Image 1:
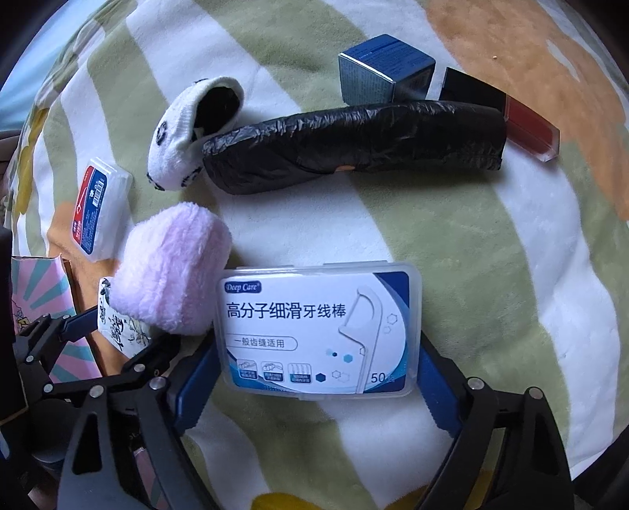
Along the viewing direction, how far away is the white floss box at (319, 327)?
Approx. 86 mm

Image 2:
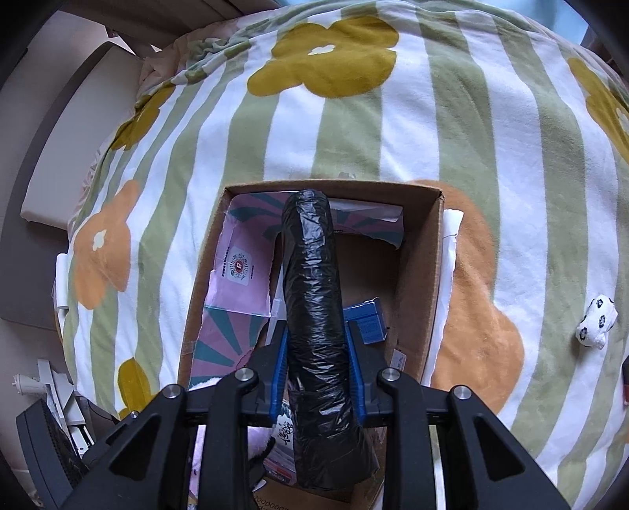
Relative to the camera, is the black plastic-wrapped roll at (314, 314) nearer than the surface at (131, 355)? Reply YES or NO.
YES

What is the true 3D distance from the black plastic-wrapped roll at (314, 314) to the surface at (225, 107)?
Approx. 338 mm

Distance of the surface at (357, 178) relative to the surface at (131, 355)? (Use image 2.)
Approx. 403 mm

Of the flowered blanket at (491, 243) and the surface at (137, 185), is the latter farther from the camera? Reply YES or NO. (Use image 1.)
YES

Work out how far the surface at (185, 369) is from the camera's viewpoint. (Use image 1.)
Approx. 77 mm

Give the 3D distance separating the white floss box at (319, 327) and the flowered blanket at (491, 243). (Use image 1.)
Approx. 93 mm

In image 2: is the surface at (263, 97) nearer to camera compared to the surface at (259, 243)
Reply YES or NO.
NO

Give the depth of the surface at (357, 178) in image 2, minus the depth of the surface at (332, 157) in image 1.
111 mm

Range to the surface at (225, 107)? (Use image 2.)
Approx. 276 mm

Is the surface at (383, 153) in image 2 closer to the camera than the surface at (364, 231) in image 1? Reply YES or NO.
NO

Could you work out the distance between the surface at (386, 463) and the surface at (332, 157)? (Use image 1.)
Approx. 154 mm

